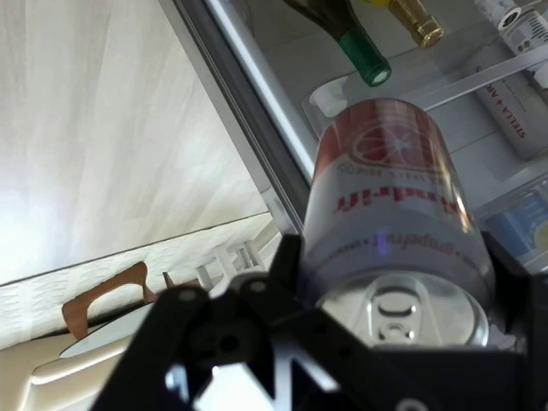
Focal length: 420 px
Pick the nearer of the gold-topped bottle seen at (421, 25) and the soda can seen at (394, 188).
The soda can.
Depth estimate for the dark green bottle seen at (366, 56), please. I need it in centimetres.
40.4 centimetres.
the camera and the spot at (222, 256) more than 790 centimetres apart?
No.
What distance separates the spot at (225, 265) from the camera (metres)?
3.996 metres.
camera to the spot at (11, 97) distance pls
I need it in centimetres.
145.2 centimetres.
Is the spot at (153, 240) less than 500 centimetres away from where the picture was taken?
Yes.
